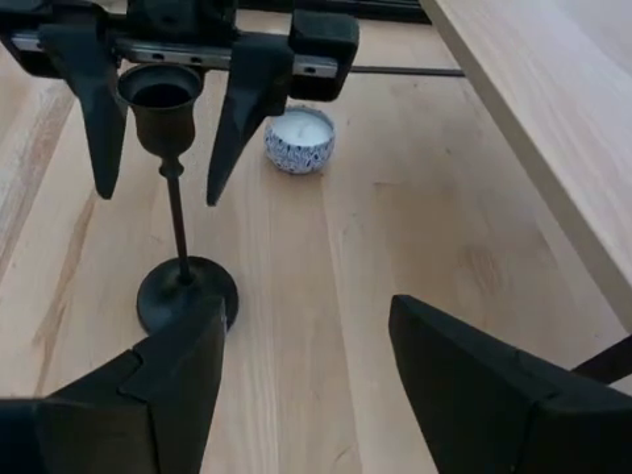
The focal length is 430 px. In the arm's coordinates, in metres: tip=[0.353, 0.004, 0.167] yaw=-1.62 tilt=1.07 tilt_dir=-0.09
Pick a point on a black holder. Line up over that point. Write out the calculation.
Black holder: pixel (159, 87)
Where the gripper would land: (266, 468)
Offset right in the picture ~ -0.052 m
Offset up in the picture ~ 0.098 m
Picture right, in the arm's axes = (cos(yaw), sin(yaw)) = (cos(-1.62), sin(-1.62)) = (-0.049, -0.999)
Picture up, in the arm's axes = (-sin(yaw), cos(yaw)) = (0.999, -0.049)
Move = offset right * picture right + offset up * picture up = -0.052 * (-0.049, -0.999) + 0.098 * (0.999, -0.049) = (0.100, 0.047) m
Goal = tip + move = (0.353, 0.004) + (0.100, 0.047) = (0.453, 0.051) m
Length of the move = sqrt(0.100**2 + 0.047**2) = 0.110 m
Lined up before moving (within 0.02 m)? 0.110 >= 0.02, so no
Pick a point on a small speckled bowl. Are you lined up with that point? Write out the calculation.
Small speckled bowl: pixel (299, 137)
Where the gripper would land: (266, 468)
Offset right in the picture ~ 0.026 m
Offset up in the picture ~ 0.241 m
Picture right, in the arm's axes = (cos(yaw), sin(yaw)) = (cos(-1.62), sin(-1.62)) = (-0.049, -0.999)
Picture up, in the arm's axes = (-sin(yaw), cos(yaw)) = (0.999, -0.049)
Move = offset right * picture right + offset up * picture up = 0.026 * (-0.049, -0.999) + 0.241 * (0.999, -0.049) = (0.239, -0.038) m
Goal = tip + move = (0.353, 0.004) + (0.239, -0.038) = (0.592, -0.034) m
Length of the move = sqrt(0.239**2 + (-0.038)**2) = 0.242 m
Lined up (within 0.02 m)? 0.242 >= 0.02, so no
